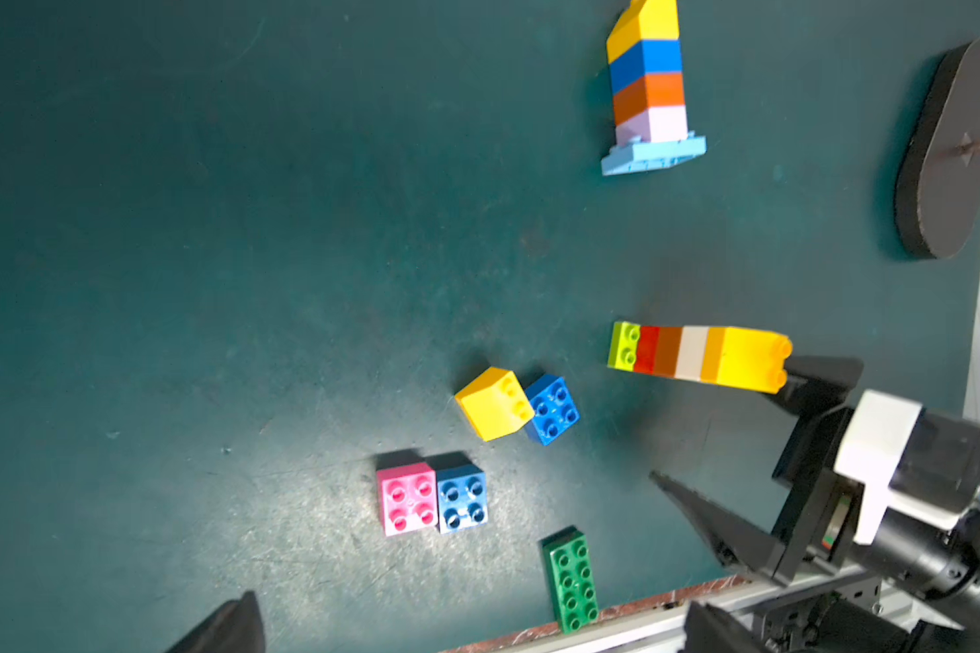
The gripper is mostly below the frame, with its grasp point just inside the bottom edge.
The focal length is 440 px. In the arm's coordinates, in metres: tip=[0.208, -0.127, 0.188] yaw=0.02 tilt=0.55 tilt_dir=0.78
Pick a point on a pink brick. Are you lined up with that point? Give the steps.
Pink brick: pixel (407, 484)
Spot straight below the gripper: (349, 445)
Error right in the picture ≈ 0.030 m
Error up in the picture ≈ -0.020 m
Picture right, in the arm's axes = (cos(yaw), sin(yaw)) = (cos(0.02), sin(0.02)) = (1.000, 0.020)
Picture up, in the arm's axes = (-sin(yaw), cos(yaw)) = (-0.020, 1.000)
Move = error right × picture right + error up × picture up = 0.030 × (1.000, 0.020) + (-0.020) × (-0.020, 1.000) = (0.030, -0.019) m
New position = tip + move = (0.208, -0.127) + (0.030, -0.019) = (0.238, -0.146) m
Distance to move = √(0.030² + (-0.019)²) = 0.036 m
Lined up (within 0.02 m)? 0.036 ≥ 0.02, so no
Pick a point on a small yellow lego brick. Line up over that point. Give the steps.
Small yellow lego brick: pixel (490, 398)
Spot straight below the gripper: (349, 445)
Error right in the picture ≈ 0.079 m
Error up in the picture ≈ 0.024 m
Picture right, in the arm's axes = (cos(yaw), sin(yaw)) = (cos(0.02), sin(0.02)) = (1.000, 0.020)
Picture up, in the arm's axes = (-sin(yaw), cos(yaw)) = (-0.020, 1.000)
Move = error right × picture right + error up × picture up = 0.079 × (1.000, 0.020) + 0.024 × (-0.020, 1.000) = (0.079, 0.026) m
New position = tip + move = (0.208, -0.127) + (0.079, 0.026) = (0.287, -0.101) m
Distance to move = √(0.079² + 0.026²) = 0.083 m
Lined up before the move (within 0.02 m)? 0.083 ≥ 0.02, so no
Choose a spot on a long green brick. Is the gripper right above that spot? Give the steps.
Long green brick: pixel (566, 552)
Spot straight below the gripper: (349, 445)
Error right in the picture ≈ 0.146 m
Error up in the picture ≈ -0.085 m
Picture right, in the arm's axes = (cos(yaw), sin(yaw)) = (cos(0.02), sin(0.02)) = (1.000, 0.020)
Picture up, in the arm's axes = (-sin(yaw), cos(yaw)) = (-0.020, 1.000)
Move = error right × picture right + error up × picture up = 0.146 × (1.000, 0.020) + (-0.085) × (-0.020, 1.000) = (0.148, -0.082) m
New position = tip + move = (0.208, -0.127) + (0.148, -0.082) = (0.356, -0.209) m
Distance to move = √(0.148² + (-0.082)²) = 0.169 m
Lined up (within 0.02 m)? 0.169 ≥ 0.02, so no
